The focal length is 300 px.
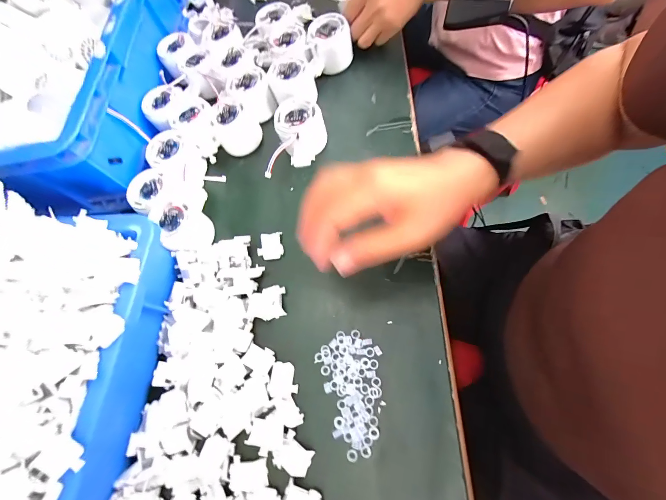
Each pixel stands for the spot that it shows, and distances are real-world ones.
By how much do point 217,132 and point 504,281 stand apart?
0.48 m

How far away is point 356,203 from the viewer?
22.7 centimetres

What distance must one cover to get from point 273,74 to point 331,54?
9.0 centimetres

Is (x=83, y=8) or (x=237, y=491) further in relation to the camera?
(x=83, y=8)

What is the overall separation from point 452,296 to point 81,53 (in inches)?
24.96

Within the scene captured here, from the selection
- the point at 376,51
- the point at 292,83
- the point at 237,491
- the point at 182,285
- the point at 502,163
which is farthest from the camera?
the point at 376,51

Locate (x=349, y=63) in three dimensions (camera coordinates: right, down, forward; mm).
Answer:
(24, -270, 437)

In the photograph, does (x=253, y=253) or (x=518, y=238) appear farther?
(x=518, y=238)

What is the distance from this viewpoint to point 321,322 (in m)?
0.31

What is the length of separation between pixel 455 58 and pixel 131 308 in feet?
2.35

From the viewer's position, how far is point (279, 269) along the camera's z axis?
343 mm

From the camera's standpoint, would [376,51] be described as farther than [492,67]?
No

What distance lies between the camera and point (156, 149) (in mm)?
385

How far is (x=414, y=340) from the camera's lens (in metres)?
0.29

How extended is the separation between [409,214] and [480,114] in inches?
22.07

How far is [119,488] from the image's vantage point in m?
0.27

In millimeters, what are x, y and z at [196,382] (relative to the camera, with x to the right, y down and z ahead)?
(-131, 127, 288)

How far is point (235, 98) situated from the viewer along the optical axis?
39.5cm

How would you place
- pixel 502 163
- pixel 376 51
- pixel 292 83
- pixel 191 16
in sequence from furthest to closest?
pixel 191 16 → pixel 376 51 → pixel 292 83 → pixel 502 163

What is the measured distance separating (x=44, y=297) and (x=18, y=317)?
0.87 inches

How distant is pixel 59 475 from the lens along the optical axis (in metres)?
0.22

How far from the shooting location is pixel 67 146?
12.19 inches

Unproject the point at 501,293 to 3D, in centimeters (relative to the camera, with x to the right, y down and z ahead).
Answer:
(27.3, 7.1, 48.8)
